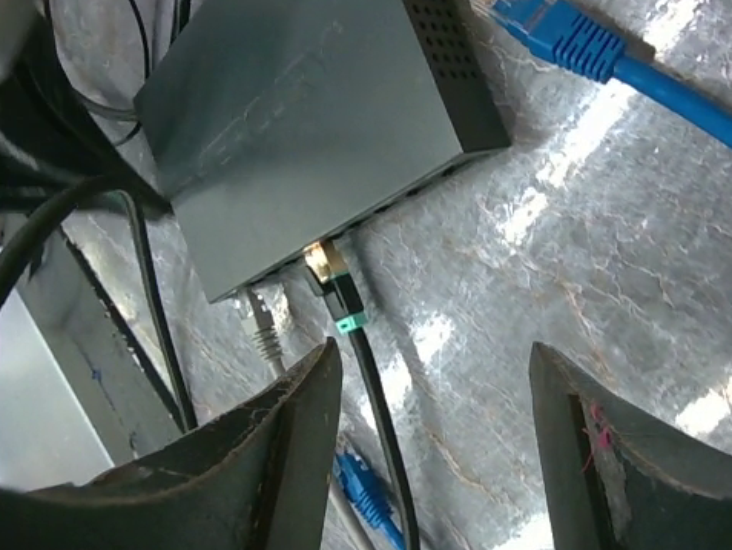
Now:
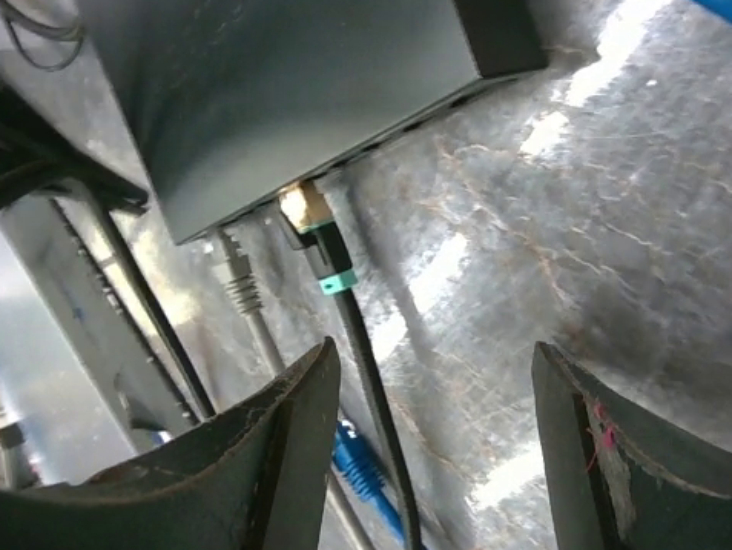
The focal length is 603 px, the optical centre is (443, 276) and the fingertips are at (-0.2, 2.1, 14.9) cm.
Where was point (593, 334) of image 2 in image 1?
[613, 354]
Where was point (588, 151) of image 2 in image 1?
[607, 203]
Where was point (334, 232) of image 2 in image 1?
[349, 282]
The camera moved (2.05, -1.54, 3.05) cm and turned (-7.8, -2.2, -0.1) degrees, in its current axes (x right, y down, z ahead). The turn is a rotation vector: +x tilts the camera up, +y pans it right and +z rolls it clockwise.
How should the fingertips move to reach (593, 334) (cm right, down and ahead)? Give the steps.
Same point in image 1: (613, 354)
Lens distortion: small
Without the rotation = (613, 354) rotated by (7.8, 2.2, 0.1) degrees = (637, 272)
Disparity in y = 272 - 334 = -62 px
Pixels from centre = 272 - 276 = -4 px
Depth = (focal length * move down - pixels from centre * move ahead) / disparity = (603 * (-1.54) - (-4) * 3.05) / (-62) = (-928.62 - (-12.2)) / (-62) = -916.42 / (-62) = 14.8 cm
Right of the camera = (x - centre x) * depth / focal length = (593 - 443) * 14.8 / 603 = 3.7 cm
Down from the camera = (y - centre y) * depth / focal length = (334 - 276) * 14.8 / 603 = 1.4 cm
From the fingertips = (right, down, depth) - fingertips = (3.7, 1.4, 14.8) - (-0.2, 2.1, 14.9) = (3.9, -0.7, -0.1) cm
Is that point where the fingertips would close? maybe
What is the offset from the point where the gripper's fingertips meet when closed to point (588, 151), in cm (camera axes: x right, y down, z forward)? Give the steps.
Same point in image 1: (607, 203)
Lens distortion: small
Without the rotation = (607, 203) rotated by (7.8, 2.2, 0.1) degrees = (637, 117)
Disparity in x = 637 - 588 = 49 px
Pixels from centre = 637 - 443 = 194 px
Depth = (focal length * move right - pixels from centre * move ahead) / disparity = (603 * 2.05 - 194 * 3.05) / 49 = (1236.15 - 591.7) / 49 = 644.45 / 49 = 13.2 cm
Right of the camera = (x - centre x) * depth / focal length = (588 - 443) * 13.2 / 603 = 3.2 cm
Down from the camera = (y - centre y) * depth / focal length = (151 - 276) * 13.2 / 603 = -2.7 cm
From the fingertips = (right, down, depth) - fingertips = (3.2, -2.7, 13.2) - (-0.2, 2.1, 14.9) = (3.4, -4.8, -1.7) cm
Is that point where the fingertips would close? no
